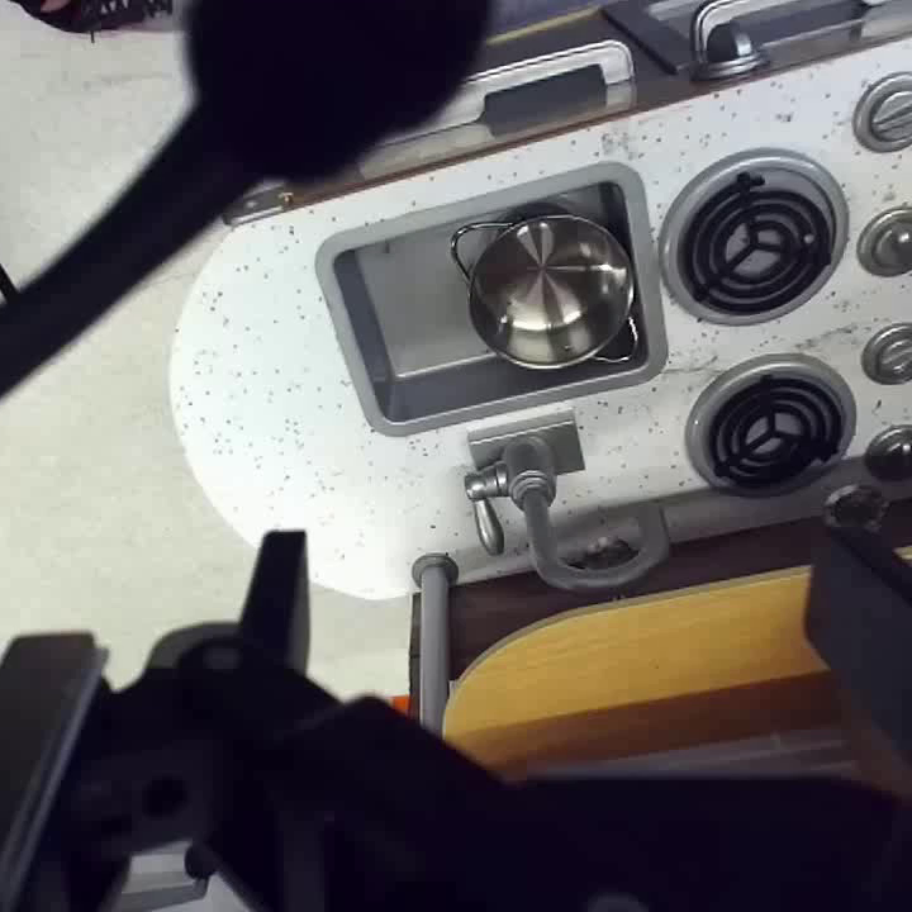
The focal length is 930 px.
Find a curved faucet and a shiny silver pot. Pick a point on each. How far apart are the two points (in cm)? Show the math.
Curved faucet: at (538, 493), depth ≈ 73.6 cm
Shiny silver pot: at (552, 293), depth ≈ 74.3 cm
Gap across the image ≈ 16.1 cm
Depth gap = 74.3 - 73.6 = 0.7 cm
Distance = sqrt(gap across the image^2 + depth gap^2) = sqrt(16.1^2 + 0.7^2) = 16.1 cm
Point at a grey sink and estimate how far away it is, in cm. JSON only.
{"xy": [424, 309], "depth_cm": 78.7}
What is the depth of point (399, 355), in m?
0.809
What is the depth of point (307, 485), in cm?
83.6
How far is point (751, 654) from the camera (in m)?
0.575
